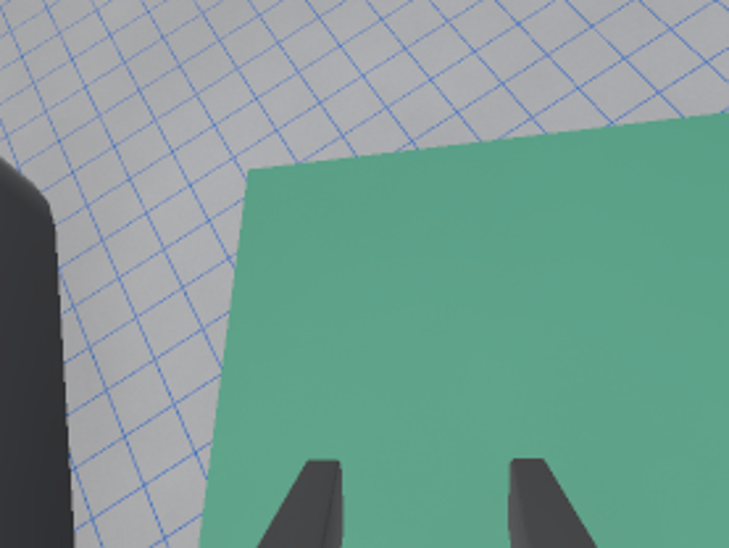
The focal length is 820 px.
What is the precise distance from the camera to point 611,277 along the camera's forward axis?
148mm

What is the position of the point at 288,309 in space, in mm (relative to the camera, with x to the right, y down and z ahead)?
(-15, 7, 166)

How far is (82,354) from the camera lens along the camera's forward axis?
0.19 m

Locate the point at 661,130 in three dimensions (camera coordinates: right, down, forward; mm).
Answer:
(58, -28, 159)

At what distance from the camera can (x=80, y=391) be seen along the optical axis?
0.18 meters

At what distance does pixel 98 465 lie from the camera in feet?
0.56

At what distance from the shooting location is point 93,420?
177mm

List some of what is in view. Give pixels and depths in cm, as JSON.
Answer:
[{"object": "tile", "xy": [567, 356], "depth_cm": 14.4}]

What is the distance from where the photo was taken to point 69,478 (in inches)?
6.77

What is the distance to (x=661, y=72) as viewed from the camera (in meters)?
0.17

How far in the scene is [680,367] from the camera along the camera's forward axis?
0.14m

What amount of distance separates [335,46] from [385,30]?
1.3 cm
